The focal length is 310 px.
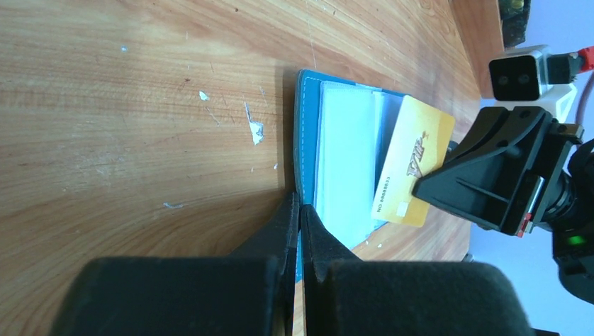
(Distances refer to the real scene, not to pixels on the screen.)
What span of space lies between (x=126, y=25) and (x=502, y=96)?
1.023ft

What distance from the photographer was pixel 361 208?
19.3cm

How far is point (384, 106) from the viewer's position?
0.656 feet

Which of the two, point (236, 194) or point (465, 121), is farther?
point (465, 121)

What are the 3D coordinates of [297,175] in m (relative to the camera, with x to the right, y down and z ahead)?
(0.000, 0.004, 0.147)

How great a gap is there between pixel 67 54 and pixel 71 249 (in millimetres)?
51

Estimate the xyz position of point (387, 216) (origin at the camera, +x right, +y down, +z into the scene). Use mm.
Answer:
(63, 34, 211)

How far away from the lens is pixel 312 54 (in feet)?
0.522

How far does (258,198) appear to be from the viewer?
0.447 ft

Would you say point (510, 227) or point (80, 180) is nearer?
point (80, 180)

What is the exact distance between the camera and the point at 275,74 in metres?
0.139

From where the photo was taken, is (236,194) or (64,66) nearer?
(64,66)

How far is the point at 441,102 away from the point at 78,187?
386 mm

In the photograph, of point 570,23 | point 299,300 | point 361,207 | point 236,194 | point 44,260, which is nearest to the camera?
point 44,260

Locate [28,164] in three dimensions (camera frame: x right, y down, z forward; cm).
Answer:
(-6.5, -0.1, 7.4)

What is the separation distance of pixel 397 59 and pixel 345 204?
0.142 meters

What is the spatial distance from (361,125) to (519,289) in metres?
0.722

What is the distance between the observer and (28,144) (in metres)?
0.074

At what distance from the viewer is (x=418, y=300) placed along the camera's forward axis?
0.033m

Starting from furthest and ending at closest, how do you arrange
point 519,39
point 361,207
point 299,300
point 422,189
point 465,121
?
point 465,121
point 519,39
point 422,189
point 361,207
point 299,300

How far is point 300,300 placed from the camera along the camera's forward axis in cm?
16.5

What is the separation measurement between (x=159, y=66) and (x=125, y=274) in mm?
81

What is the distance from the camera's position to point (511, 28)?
1.325 feet
